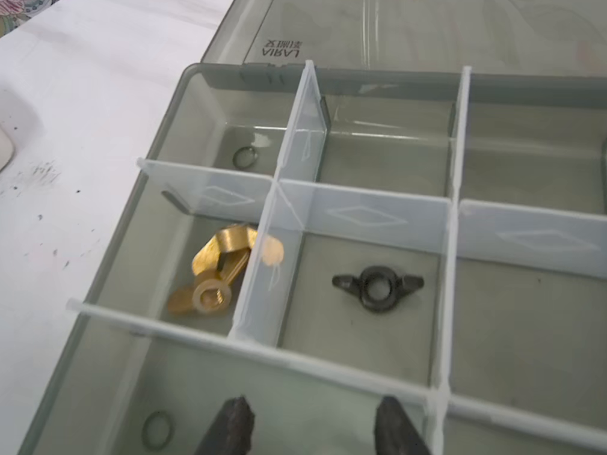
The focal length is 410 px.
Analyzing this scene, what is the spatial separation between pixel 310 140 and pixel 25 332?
192 millimetres

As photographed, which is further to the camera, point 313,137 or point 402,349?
point 313,137

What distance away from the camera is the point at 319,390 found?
19.1cm

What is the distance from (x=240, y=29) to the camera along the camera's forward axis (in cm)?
25.8

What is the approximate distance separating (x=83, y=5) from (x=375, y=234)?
1.112 ft

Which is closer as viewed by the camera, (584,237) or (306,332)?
(584,237)

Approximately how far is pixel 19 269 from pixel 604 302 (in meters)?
0.317

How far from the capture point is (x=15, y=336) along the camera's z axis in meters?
0.239

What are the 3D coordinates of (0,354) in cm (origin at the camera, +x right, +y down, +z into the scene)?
(-17.1, 6.6, 23.7)

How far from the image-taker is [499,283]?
7.45 inches

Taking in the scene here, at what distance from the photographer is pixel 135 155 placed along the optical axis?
271mm

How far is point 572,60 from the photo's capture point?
0.722 feet

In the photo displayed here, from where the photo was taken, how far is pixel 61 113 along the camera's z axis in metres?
0.302

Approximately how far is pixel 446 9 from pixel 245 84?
0.143m

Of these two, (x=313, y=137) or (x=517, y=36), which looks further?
(x=517, y=36)

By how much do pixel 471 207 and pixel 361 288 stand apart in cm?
6.7

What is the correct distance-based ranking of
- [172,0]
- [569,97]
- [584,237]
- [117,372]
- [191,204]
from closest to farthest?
[584,237], [569,97], [117,372], [191,204], [172,0]

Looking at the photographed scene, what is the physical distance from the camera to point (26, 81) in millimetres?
327

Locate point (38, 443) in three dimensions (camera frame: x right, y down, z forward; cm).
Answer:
(-10.2, 7.7, 16.5)

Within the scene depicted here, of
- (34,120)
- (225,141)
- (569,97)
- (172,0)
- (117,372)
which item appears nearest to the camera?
(569,97)

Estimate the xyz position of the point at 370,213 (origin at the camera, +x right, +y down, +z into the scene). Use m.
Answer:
(0.029, -0.007, 0.174)

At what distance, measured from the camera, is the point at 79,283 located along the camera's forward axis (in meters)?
0.243

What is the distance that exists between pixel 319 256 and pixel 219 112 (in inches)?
4.23
